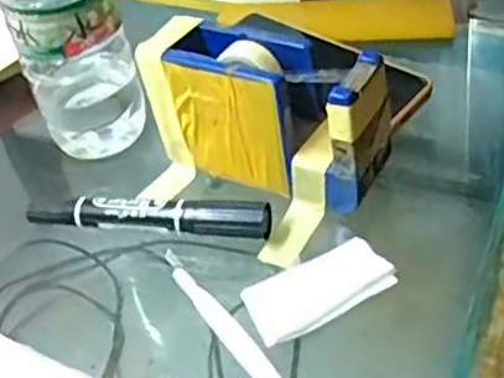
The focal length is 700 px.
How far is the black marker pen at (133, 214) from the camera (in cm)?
38.5
